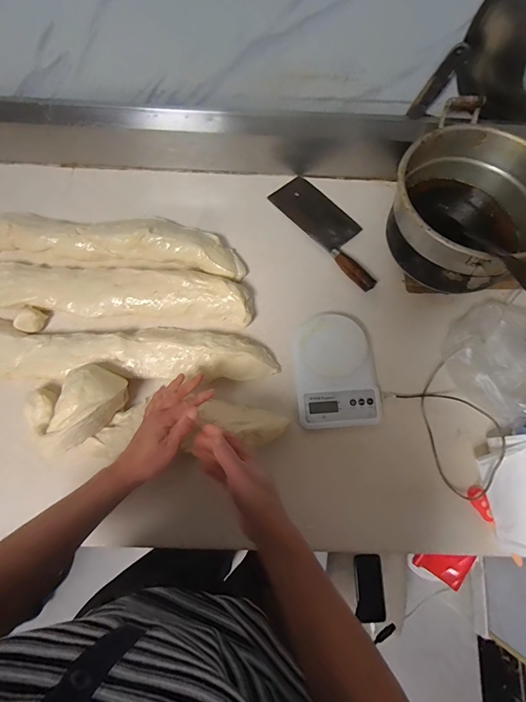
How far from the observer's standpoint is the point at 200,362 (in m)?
0.635

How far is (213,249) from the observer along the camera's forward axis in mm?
696

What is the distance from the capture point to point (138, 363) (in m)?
0.639

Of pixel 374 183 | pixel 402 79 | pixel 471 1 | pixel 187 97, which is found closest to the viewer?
pixel 471 1

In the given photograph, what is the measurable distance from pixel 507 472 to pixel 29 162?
3.565 feet

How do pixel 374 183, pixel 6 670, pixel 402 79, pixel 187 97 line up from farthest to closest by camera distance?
pixel 374 183 → pixel 187 97 → pixel 402 79 → pixel 6 670

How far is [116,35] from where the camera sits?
1.932 ft

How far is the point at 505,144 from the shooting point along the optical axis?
629 mm

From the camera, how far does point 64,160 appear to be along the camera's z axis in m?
0.784

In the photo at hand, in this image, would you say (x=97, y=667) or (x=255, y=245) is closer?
(x=97, y=667)

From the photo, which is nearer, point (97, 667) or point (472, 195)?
point (97, 667)

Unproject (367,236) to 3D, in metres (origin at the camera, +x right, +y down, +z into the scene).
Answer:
(0.219, -0.238, 0.753)

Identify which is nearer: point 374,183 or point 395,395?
point 395,395

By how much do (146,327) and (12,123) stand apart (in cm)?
46.9

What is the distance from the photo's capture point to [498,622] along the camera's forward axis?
1185 mm

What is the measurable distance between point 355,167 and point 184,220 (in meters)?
0.394

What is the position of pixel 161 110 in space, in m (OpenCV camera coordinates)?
(-0.188, -0.444, 0.673)

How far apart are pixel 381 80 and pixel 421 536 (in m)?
0.775

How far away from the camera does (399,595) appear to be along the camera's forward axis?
1028 mm

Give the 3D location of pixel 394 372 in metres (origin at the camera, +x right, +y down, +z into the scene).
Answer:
(0.248, 0.041, 0.680)

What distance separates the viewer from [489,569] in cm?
123.2

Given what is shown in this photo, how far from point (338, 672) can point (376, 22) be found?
0.825 meters

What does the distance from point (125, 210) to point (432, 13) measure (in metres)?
0.661
